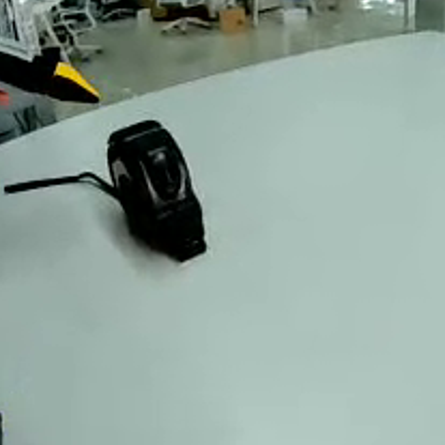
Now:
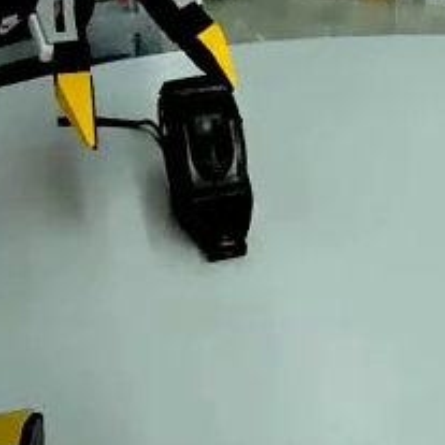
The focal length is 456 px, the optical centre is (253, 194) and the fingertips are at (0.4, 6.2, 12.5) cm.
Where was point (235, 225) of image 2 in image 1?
[193, 231]
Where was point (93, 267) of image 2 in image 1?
[84, 292]
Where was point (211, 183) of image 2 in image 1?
[168, 202]
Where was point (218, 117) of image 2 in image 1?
[165, 148]
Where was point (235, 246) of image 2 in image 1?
[198, 245]
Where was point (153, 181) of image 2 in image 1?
[111, 217]
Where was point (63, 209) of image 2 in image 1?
[34, 259]
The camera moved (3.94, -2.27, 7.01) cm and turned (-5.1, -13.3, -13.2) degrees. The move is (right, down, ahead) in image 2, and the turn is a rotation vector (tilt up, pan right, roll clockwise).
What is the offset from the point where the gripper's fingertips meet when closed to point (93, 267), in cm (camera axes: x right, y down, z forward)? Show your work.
Same point in image 1: (84, 292)
Lens distortion: large, but it has little effect on this depth
Without the rotation = (84, 292) rotated by (5.1, 13.3, 13.2) degrees = (185, 219)
Shift in x = 185 - 93 = 92 px
Pixels from centre = 185 - 253 = -68 px
Depth = (focal length × move right - pixels from centre × move ahead) / shift = (456 × 3.94 - (-68) × 7.01) / 92 = (1796.64 - (-476.68)) / 92 = 2273.32 / 92 = 24.7 cm
Right of the camera ≈ -9.2 cm
Down from the camera ≈ 4.2 cm
Offset = (right, down, depth) - fingertips = (-9.2, 4.2, 24.7) - (0.4, 6.2, 12.5) = (-9.6, -2.0, 12.2) cm
Would closing now pinch that exact spot? no
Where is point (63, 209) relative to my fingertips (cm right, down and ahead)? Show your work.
Same point in image 1: (34, 259)
Lens distortion: too large to triangulate
Estimated depth ≈ 30.1 cm
Right of the camera ≈ -13.4 cm
Down from the camera ≈ 1.1 cm
Offset = (right, down, depth) - fingertips = (-13.4, 1.1, 30.1) - (0.4, 6.2, 12.5) = (-13.8, -5.1, 17.6) cm
Would closing now pinch that exact spot? no
